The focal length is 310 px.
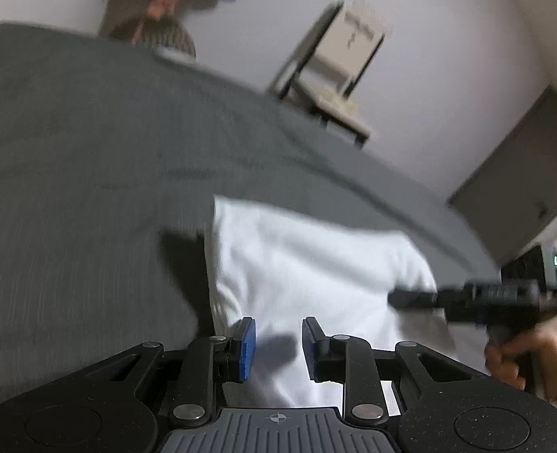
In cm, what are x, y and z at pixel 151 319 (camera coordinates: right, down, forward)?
(-6.3, 4.5, 13.7)

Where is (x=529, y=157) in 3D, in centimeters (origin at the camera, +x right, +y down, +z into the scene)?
(236.7, -70.7, 213.8)

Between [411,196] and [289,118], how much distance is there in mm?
315

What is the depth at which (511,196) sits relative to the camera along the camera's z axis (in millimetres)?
2238

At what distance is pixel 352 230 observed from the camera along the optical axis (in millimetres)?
321

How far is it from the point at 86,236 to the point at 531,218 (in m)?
3.02

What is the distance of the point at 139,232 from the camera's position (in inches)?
6.68

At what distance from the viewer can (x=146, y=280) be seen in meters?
0.15

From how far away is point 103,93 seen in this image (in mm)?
246

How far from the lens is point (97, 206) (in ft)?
0.53

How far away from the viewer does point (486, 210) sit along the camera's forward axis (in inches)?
94.97

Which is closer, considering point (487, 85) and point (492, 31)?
point (492, 31)

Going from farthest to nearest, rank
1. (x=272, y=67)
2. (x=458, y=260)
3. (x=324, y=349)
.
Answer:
(x=272, y=67)
(x=458, y=260)
(x=324, y=349)

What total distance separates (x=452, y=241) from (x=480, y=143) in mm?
2429

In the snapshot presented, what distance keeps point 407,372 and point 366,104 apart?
79.08 inches

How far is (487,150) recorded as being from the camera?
2.43 metres

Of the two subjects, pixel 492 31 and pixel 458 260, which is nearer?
pixel 458 260

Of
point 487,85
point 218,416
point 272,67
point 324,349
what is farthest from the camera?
point 487,85

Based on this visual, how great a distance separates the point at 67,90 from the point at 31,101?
4.3cm

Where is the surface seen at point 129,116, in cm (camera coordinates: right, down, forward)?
(-13.3, -10.2, 24.3)

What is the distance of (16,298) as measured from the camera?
9.8 cm

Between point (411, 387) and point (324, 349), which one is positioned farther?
point (324, 349)

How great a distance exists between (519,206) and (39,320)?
3088 millimetres
